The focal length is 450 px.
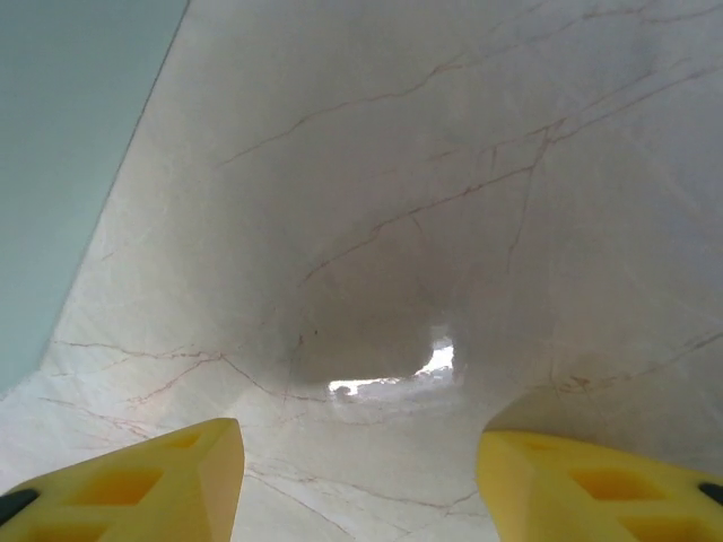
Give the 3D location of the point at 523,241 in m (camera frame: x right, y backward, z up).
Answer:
(0.027, -0.071, 0.005)

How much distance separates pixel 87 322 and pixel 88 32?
0.245ft

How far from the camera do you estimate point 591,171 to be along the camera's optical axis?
0.064 meters

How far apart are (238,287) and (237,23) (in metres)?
0.050

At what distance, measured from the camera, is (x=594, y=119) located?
0.061 meters

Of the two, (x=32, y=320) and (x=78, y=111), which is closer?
(x=78, y=111)

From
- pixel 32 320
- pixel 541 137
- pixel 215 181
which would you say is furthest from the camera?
pixel 32 320

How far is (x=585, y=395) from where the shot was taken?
76 mm

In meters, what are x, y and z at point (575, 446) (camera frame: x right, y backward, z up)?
(0.037, -0.074, -0.029)

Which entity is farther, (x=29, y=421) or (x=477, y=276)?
(x=29, y=421)

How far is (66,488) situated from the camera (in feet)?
0.209

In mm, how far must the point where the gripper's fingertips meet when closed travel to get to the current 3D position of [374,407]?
7

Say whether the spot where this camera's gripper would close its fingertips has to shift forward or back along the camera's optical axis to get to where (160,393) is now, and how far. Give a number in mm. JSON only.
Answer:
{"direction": "forward", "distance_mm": 25}

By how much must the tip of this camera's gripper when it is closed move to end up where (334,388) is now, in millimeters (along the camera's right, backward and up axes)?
(-6, -3, 10)

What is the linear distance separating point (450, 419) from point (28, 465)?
16.0 centimetres

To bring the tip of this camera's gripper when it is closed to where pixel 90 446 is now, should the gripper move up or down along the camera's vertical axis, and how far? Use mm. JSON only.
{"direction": "down", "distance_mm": 20}

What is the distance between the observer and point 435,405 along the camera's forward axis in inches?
3.46

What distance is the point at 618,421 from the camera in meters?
0.076

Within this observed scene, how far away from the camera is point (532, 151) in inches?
2.58

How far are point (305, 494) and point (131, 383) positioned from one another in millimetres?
56

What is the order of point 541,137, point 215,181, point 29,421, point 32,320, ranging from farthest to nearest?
1. point 29,421
2. point 32,320
3. point 215,181
4. point 541,137

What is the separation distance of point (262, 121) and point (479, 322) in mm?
53

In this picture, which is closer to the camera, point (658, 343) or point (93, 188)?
point (658, 343)

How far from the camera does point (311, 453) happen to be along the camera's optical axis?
0.105 meters

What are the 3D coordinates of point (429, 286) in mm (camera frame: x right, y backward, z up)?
(13, -79, -2)

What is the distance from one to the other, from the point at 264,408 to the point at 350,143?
0.065m

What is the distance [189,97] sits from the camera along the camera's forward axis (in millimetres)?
83
